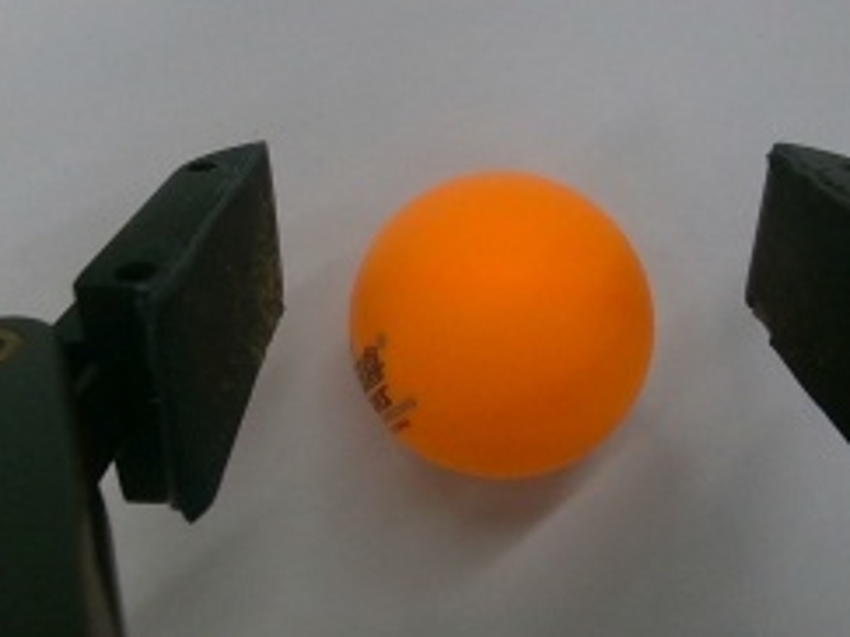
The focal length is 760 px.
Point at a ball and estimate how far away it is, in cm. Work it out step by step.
Location: (505, 323)
Edges: (501, 173), (501, 477)
Size in pixels = 477 − 173 = 304 px
Physical size ≈ 3.7 cm
Distance = focal length × physical size ÷ size in pixels = 760 × 3.7 ÷ 304 = 9.2 cm
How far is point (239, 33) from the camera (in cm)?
13.4
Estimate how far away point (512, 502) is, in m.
0.111
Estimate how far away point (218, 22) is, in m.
0.134
